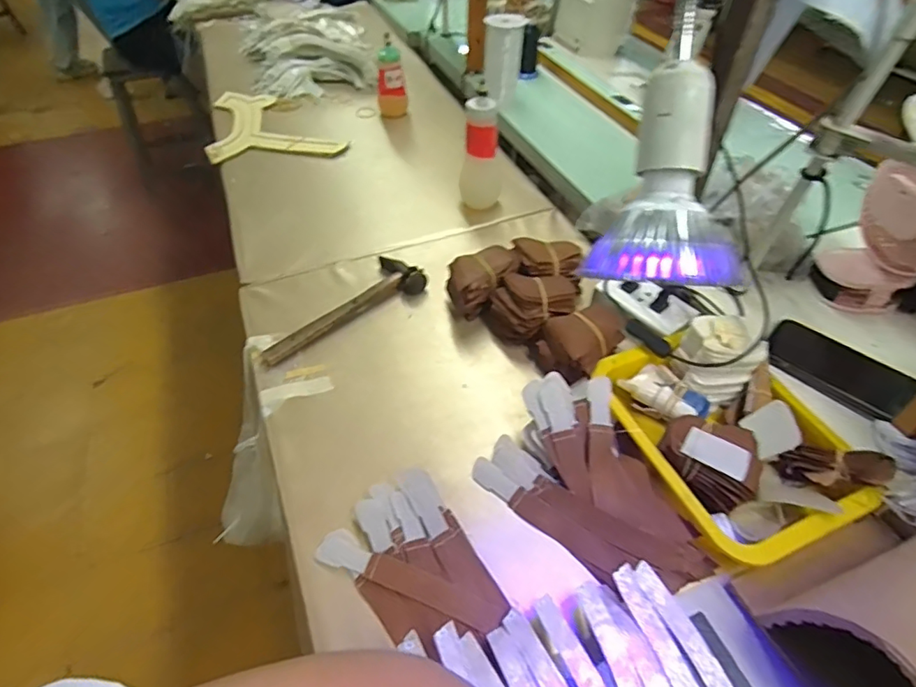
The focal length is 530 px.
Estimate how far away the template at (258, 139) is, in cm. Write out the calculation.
Edge pixels: (204, 152), (348, 142)
Physical span parallel to the image plane: about 30.8 cm
Apparent span = sqrt((348 - 204)^2 + (152 - 142)^2) = 144 px
Depth = focal length * physical span / apparent span = 530 * 30.8 / 144 = 113.4 cm
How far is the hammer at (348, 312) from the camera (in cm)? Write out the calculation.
Edge pixels: (259, 355), (425, 273)
Physical span parallel to the image plane: about 25.6 cm
Apparent span = sqrt((425 - 259)^2 + (355 - 273)^2) = 185 px
Depth = focal length * physical span / apparent span = 530 * 25.6 / 185 = 73.3 cm
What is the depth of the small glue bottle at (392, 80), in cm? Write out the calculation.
Edge pixels: (384, 33), (397, 118)
Physical span parallel to the image plane: about 18.4 cm
Apparent span = sqrt((397 - 384)^2 + (118 - 33)^2) = 86 px
Depth = focal length * physical span / apparent span = 530 * 18.4 / 86 = 113.4 cm
